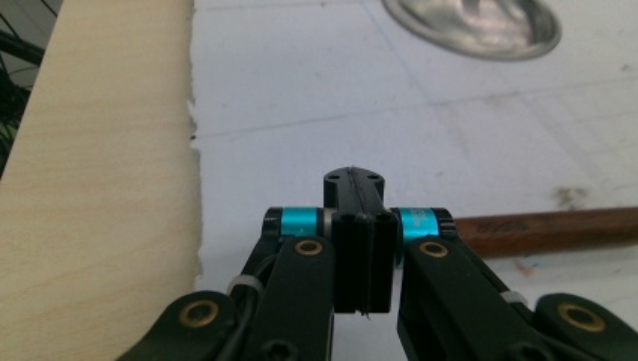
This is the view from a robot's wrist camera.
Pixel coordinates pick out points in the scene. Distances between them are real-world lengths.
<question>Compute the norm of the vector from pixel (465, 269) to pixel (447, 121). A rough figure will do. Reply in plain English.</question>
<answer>The distance is about 6 in.</answer>
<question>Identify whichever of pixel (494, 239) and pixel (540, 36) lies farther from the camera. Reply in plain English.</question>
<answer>Pixel (540, 36).</answer>
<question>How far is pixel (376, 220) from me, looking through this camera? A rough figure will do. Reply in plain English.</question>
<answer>About 3 in from the camera.</answer>
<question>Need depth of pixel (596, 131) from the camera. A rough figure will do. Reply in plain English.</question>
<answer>Pixel (596, 131) sits about 8 in away.</answer>
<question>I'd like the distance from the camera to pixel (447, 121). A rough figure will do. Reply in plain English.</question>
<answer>It's 8 in away.</answer>
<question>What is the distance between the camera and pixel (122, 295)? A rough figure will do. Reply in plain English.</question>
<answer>About 5 in.</answer>
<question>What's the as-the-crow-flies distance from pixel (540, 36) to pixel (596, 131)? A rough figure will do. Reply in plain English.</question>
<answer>4 in or so.</answer>
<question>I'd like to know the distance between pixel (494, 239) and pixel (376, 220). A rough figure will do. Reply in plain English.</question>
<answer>Roughly 3 in in a straight line.</answer>
